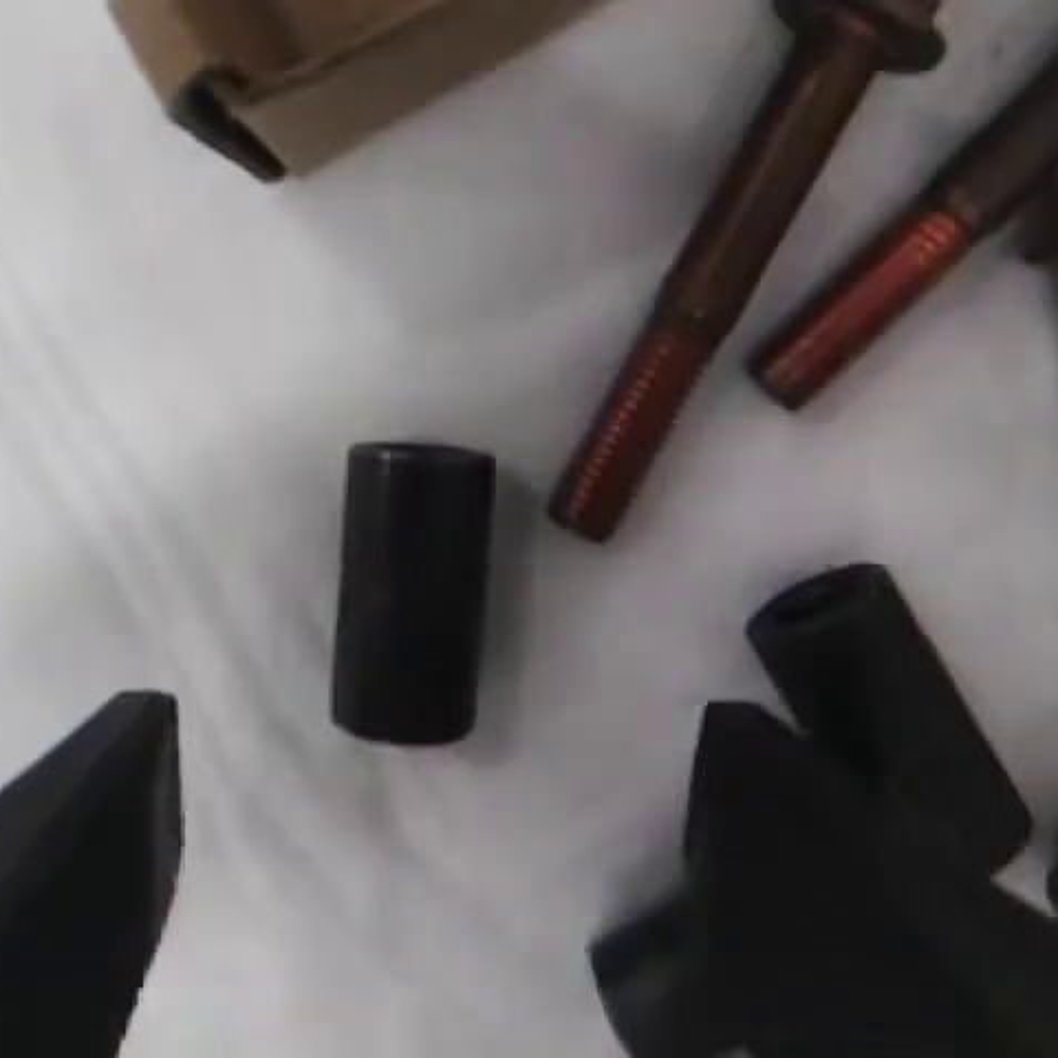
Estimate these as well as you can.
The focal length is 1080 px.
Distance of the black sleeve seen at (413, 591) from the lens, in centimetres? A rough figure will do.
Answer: Somewhere near 13 cm.
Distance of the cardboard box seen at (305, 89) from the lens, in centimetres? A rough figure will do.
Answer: Somewhere near 10 cm.
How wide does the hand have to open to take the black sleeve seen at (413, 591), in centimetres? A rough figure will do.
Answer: About 2 cm across.
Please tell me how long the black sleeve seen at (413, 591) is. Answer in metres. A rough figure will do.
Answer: Around 0.04 m, longest side.
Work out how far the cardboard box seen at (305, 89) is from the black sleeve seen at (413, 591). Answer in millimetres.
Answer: approx 56 mm
